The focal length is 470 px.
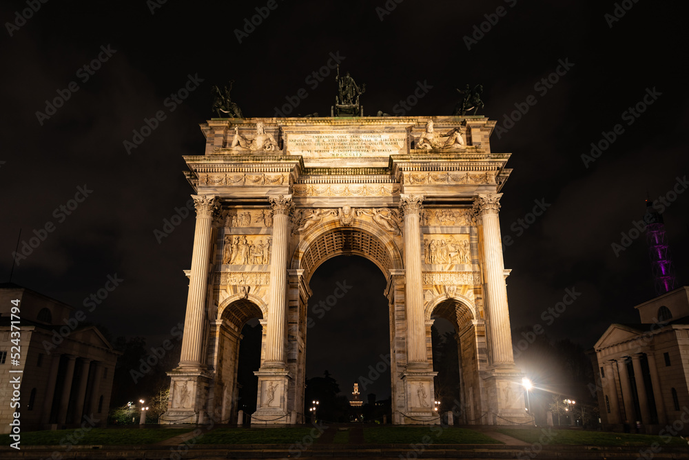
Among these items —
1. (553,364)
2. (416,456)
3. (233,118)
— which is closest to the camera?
(416,456)

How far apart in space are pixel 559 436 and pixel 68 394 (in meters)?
32.2

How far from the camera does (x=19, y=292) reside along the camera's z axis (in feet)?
111

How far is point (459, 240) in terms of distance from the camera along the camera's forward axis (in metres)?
30.0

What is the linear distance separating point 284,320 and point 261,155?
1039cm

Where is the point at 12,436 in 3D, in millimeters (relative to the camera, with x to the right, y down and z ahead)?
(-12518, 7773, 17859)

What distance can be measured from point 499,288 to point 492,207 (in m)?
5.10

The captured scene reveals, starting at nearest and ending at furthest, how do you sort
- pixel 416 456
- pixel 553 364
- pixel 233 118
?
pixel 416 456 → pixel 233 118 → pixel 553 364

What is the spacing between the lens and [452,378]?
7050 cm

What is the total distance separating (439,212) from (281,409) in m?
15.4

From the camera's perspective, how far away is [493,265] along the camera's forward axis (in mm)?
27656

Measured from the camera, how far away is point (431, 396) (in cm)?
2466

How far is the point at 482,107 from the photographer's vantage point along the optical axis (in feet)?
110

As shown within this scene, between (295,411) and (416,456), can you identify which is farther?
(295,411)

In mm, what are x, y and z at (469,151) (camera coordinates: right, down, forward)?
(8083, -5077, 30594)

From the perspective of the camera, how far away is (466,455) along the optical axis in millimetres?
14195

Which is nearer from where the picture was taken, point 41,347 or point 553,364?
point 41,347

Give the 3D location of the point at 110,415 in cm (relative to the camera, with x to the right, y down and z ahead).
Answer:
(-2683, 2126, 5428)

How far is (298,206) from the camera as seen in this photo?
31.0 m

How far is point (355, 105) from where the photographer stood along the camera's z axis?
34.9 m

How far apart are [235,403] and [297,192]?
1453 centimetres

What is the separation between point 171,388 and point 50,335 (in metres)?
11.9
